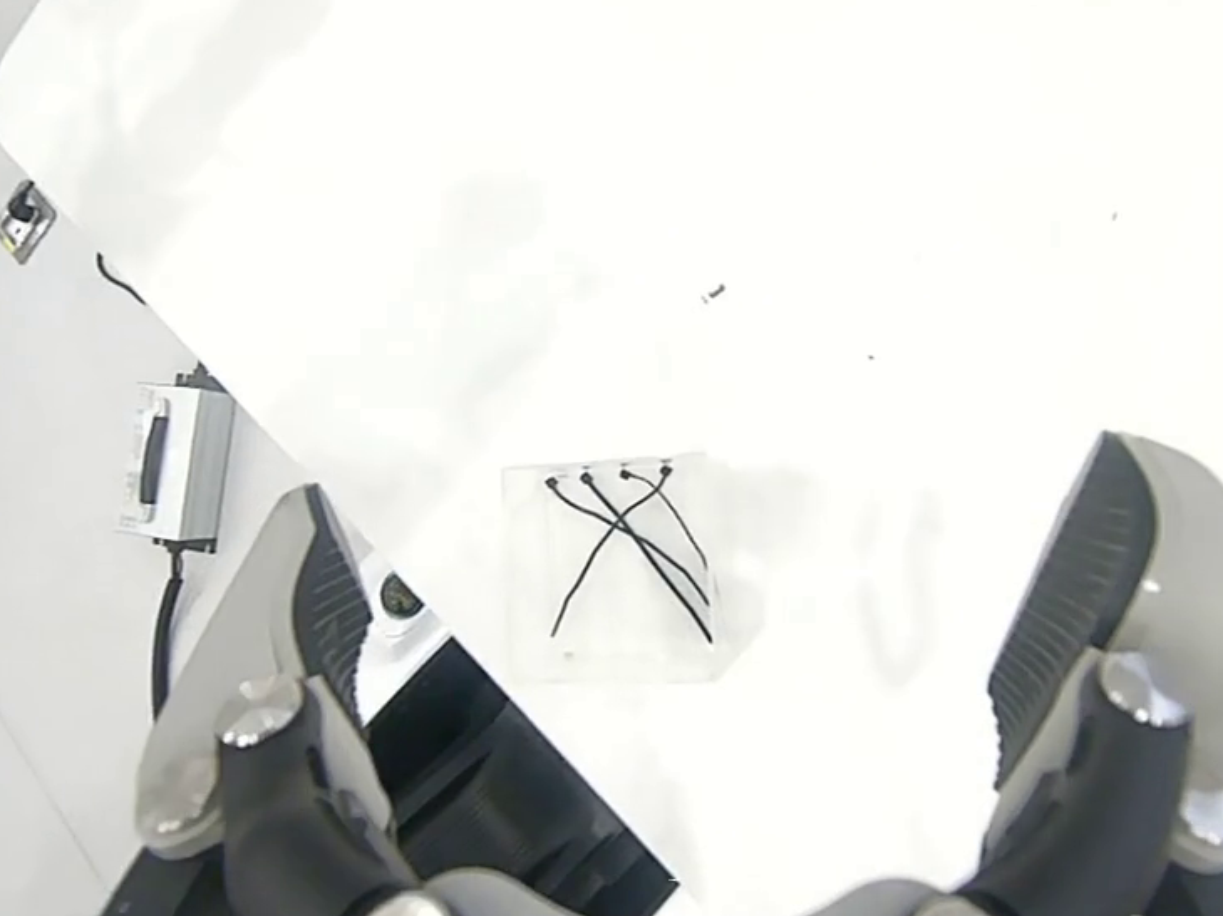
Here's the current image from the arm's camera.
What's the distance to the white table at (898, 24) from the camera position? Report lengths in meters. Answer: 0.335 meters.
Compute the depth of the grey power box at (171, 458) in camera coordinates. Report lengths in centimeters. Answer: 118.7 centimeters.
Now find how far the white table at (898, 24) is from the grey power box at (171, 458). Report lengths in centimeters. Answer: 127.7 centimeters.
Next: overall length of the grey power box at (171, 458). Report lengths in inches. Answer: 10.9 inches.
